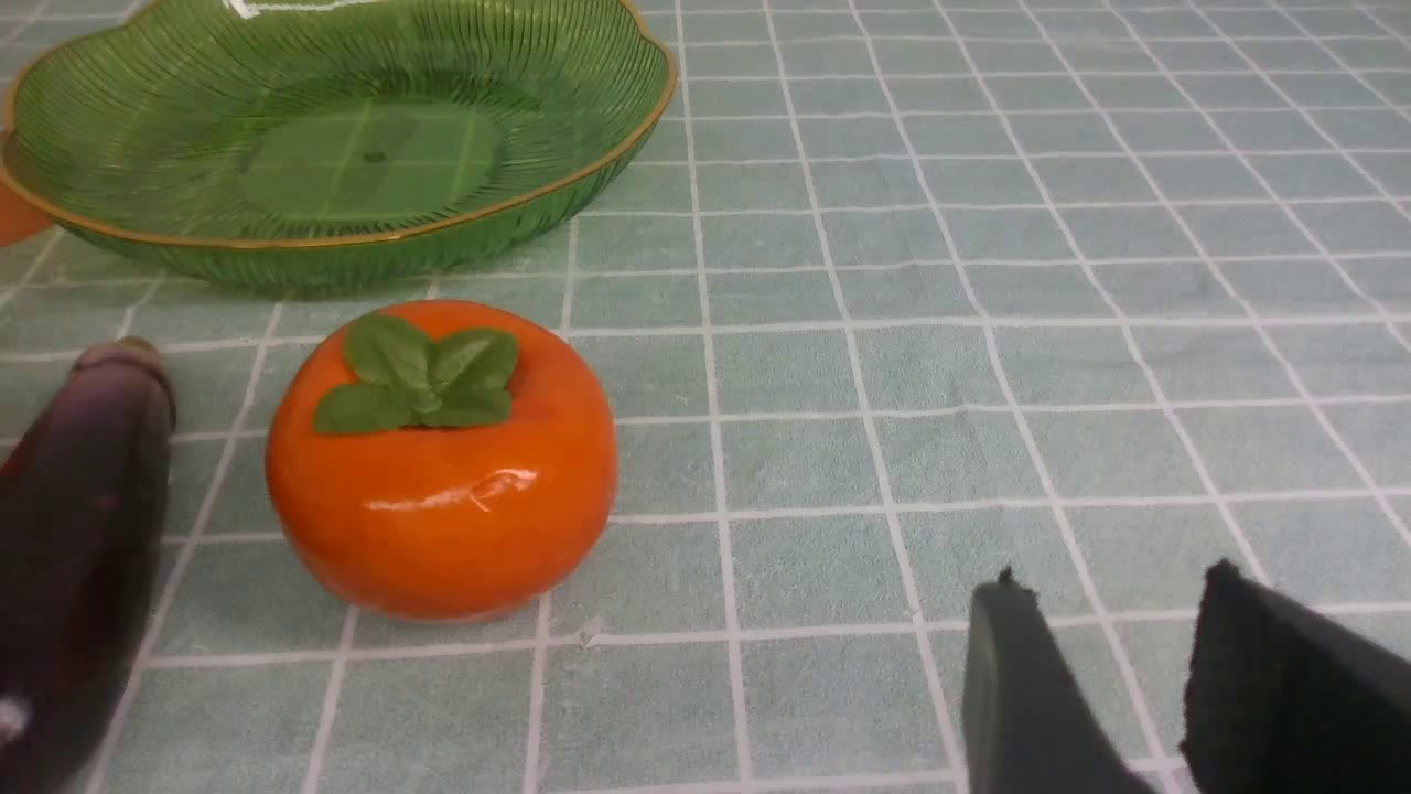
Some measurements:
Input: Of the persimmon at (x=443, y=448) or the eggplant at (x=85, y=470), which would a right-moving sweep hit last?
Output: The persimmon.
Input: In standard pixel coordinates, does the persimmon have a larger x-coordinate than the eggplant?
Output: Yes.
